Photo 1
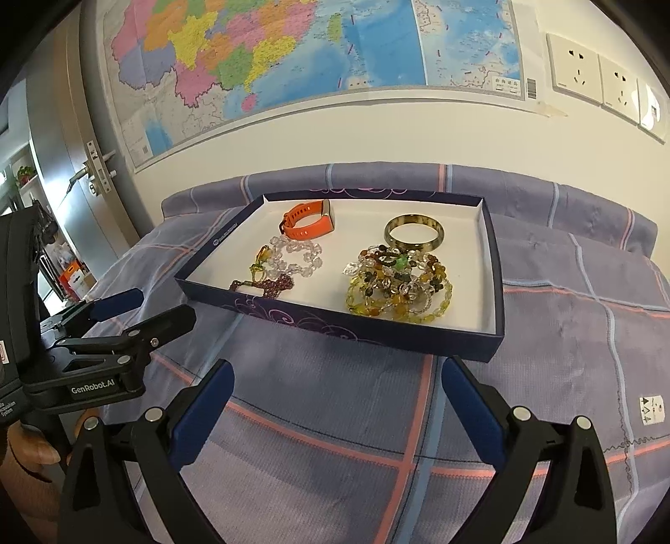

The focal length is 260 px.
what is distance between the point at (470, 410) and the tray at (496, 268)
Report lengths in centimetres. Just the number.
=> 13.1
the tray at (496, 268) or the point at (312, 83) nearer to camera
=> tray at (496, 268)
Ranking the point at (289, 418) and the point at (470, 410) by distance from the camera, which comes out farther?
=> point at (289, 418)
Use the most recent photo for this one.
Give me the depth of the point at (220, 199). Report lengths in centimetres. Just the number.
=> 45.7
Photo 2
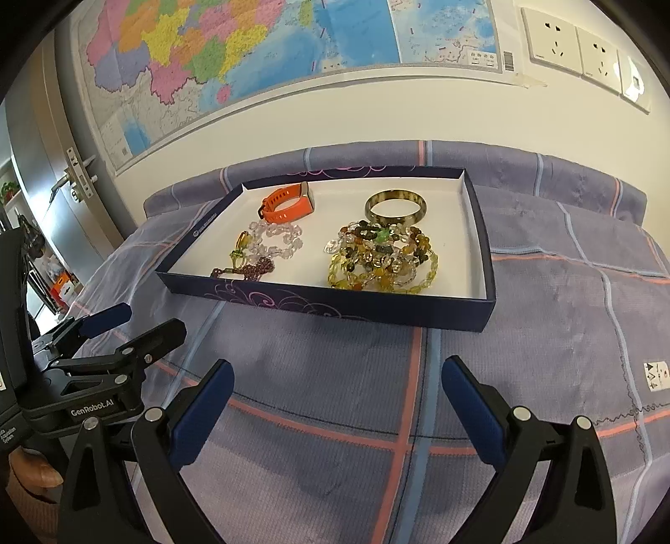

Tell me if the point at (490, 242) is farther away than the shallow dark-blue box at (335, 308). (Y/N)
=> Y.
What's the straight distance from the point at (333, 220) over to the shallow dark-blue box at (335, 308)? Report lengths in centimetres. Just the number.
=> 12.0
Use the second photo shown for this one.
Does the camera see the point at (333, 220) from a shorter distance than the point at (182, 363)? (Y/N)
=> N.
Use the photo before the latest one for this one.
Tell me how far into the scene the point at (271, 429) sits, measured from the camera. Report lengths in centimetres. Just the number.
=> 14.1
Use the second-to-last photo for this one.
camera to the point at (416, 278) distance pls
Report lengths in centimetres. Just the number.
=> 18.9
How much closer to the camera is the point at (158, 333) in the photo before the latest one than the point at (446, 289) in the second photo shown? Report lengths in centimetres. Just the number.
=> 5.2
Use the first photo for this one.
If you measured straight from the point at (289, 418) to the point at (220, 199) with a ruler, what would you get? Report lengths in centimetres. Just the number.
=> 45.5
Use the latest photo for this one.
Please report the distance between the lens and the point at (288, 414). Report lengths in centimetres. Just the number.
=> 13.3
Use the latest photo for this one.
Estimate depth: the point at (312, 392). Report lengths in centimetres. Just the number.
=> 14.1
